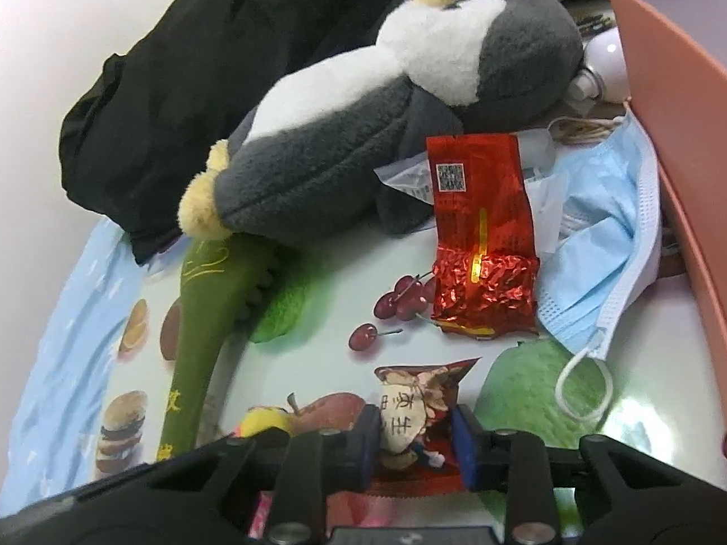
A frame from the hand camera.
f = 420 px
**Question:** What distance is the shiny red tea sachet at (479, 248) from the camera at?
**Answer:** approx. 21 cm

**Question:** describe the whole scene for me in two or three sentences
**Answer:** a cluttered white surface with printed pictures of fruit and a burger is seen from above a black gripper, which has a small brown and red packet between its jaws. behind it are a shiny red packet, a blue face mask, a long green object with yellow markings and a grey and white plush toy. there's also dark fabric at the top left and a pinkish-orange panel along the right side.

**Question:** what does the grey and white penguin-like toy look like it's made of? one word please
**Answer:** plush

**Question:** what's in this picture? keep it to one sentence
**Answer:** a black gripper is at a small packet on a surface printed with fruit, with a plush toy, a red foil packet and a blue face mask nearby.

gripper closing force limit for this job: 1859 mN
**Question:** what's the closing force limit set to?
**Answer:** 1859 mN

